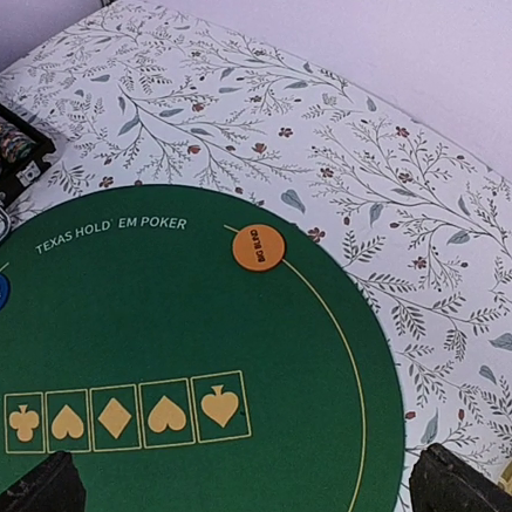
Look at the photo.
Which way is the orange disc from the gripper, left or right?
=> right
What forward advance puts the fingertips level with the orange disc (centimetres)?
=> approx. 28.5cm
